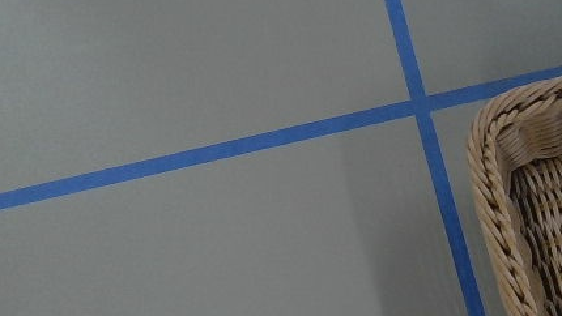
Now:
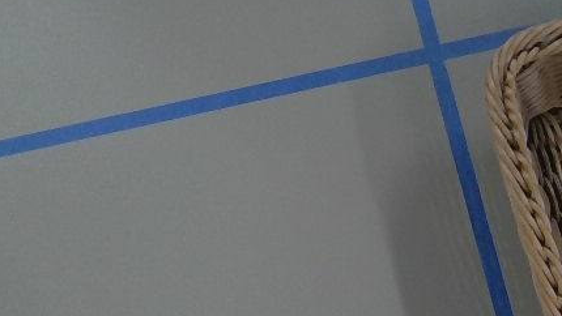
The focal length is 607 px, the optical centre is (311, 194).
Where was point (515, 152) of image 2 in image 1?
[494, 210]
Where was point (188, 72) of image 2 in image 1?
[183, 124]
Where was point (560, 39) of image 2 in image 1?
[538, 102]
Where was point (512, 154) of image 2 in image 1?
[492, 213]
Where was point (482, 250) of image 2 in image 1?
[468, 296]
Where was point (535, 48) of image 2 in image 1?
[514, 111]
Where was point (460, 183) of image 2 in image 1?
[446, 231]
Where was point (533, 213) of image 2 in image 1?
[512, 270]
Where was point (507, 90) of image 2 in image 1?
[487, 152]
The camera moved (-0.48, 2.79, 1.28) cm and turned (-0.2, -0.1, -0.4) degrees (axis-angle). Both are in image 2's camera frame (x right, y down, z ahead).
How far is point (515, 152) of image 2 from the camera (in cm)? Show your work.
In image 1: (494, 210)
Lens distortion: small
Without the rotation = (494, 210) rotated by (0.2, 0.1, 0.4) degrees = (495, 209)
Shift in y = 209 - 152 = 57 px
Pixels from centre = 209 - 194 = 15 px
Depth = (focal length * move down - pixels from centre * move ahead) / shift = (607 * 2.79 - 15 * 1.28) / 57 = (1693.53 - 19.2) / 57 = 1674.33 / 57 = 29.4 cm
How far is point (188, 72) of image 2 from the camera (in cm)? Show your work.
In image 1: (183, 124)
Lens distortion: small
Without the rotation = (183, 124) rotated by (0.2, 0.1, 0.4) degrees = (185, 121)
Shift in y = 121 - 72 = 49 px
Pixels from centre = 121 - 194 = -73 px
Depth = (focal length * move down - pixels from centre * move ahead) / shift = (607 * 2.79 - (-73) * 1.28) / 49 = (1693.53 - (-93.44)) / 49 = 1786.97 / 49 = 36.5 cm
